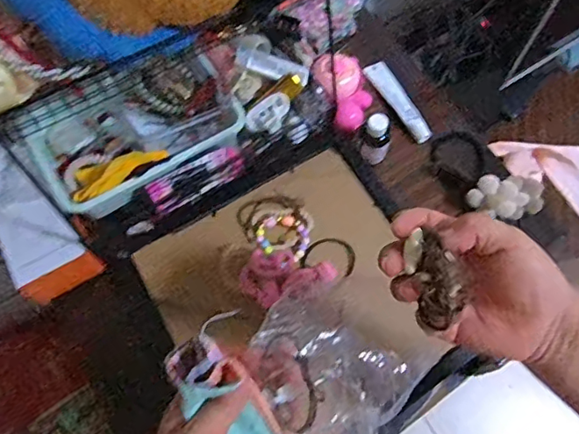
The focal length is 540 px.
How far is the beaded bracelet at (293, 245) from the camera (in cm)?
53.7
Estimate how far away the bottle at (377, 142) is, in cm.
56.5
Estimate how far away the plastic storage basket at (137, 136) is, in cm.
54.4
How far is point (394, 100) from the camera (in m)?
0.63
